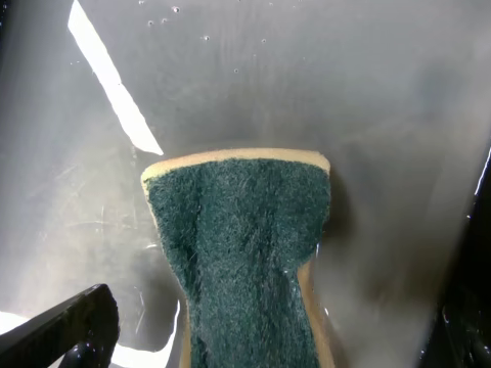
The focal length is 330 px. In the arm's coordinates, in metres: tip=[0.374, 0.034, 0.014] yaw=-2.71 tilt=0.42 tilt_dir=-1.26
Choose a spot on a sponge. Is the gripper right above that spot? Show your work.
Sponge: pixel (241, 257)
Where the gripper would land: (278, 302)
Offset right in the image ≈ -0.010 m
Offset up in the image ≈ 0.014 m
Image right, in the arm's axes = (cos(yaw), sin(yaw)) = (cos(-2.71), sin(-2.71)) = (-0.908, -0.418)
Image up, in the arm's axes = (-sin(yaw), cos(yaw)) = (0.418, -0.908)
Move = offset right * image right + offset up * image up = -0.010 * (-0.908, -0.418) + 0.014 * (0.418, -0.908) = (0.015, -0.009) m
New position = tip + move = (0.374, 0.034) + (0.015, -0.009) = (0.389, 0.025) m
Length of the move = sqrt(0.015^2 + (-0.009)^2) = 0.017 m
Lined up (within 0.02 m)? 0.017 < 0.02, so yes
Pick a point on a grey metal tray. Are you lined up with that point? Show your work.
Grey metal tray: pixel (363, 123)
Where the gripper would land: (278, 302)
Offset right in the image ≈ 0.030 m
Offset up in the image ≈ 0.054 m
Image right, in the arm's axes = (cos(yaw), sin(yaw)) = (cos(-2.71), sin(-2.71)) = (-0.908, -0.418)
Image up, in the arm's axes = (-sin(yaw), cos(yaw)) = (0.418, -0.908)
Move = offset right * image right + offset up * image up = 0.030 * (-0.908, -0.418) + 0.054 * (0.418, -0.908) = (-0.005, -0.062) m
New position = tip + move = (0.374, 0.034) + (-0.005, -0.062) = (0.369, -0.028) m
Length of the move = sqrt((-0.005)^2 + (-0.062)^2) = 0.062 m
Lined up (within 0.02 m)? 0.062 >= 0.02, so no
